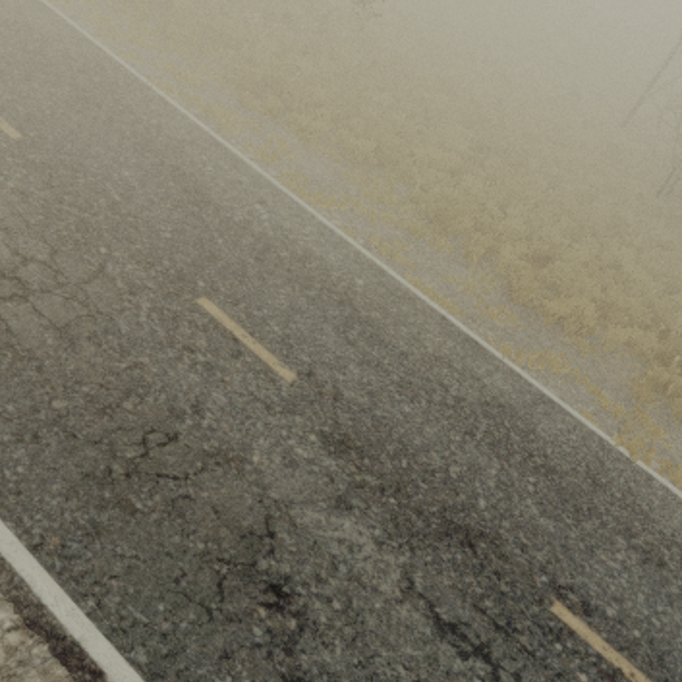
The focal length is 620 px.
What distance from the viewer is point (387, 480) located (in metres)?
7.17

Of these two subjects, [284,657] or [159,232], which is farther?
[159,232]

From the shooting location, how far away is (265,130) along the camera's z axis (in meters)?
13.8

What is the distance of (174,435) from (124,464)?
2.06 ft

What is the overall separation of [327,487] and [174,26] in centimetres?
1307

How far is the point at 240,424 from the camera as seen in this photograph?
712cm

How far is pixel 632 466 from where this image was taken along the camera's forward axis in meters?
9.05

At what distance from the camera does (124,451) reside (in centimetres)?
642

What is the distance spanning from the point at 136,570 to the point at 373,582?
7.54 ft

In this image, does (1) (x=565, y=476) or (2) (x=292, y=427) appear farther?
(1) (x=565, y=476)

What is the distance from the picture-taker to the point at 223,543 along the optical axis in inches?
235

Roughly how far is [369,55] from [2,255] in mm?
14765

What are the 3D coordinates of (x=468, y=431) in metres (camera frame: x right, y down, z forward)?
(1.76, 1.27, 8.29)

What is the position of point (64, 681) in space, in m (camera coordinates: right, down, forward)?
(-2.22, 2.75, 4.85)

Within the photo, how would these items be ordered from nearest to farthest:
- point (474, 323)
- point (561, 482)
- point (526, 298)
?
point (561, 482)
point (474, 323)
point (526, 298)

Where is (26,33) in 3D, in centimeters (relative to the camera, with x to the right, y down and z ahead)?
(-595, -576, 1272)

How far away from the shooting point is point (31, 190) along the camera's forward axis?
9091mm

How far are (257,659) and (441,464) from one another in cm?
336

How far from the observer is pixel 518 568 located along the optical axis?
6.78 m

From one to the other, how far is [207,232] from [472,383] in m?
4.63

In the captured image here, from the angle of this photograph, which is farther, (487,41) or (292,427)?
(487,41)

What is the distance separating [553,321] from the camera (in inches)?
457

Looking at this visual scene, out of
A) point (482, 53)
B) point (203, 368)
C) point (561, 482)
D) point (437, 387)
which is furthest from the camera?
point (482, 53)
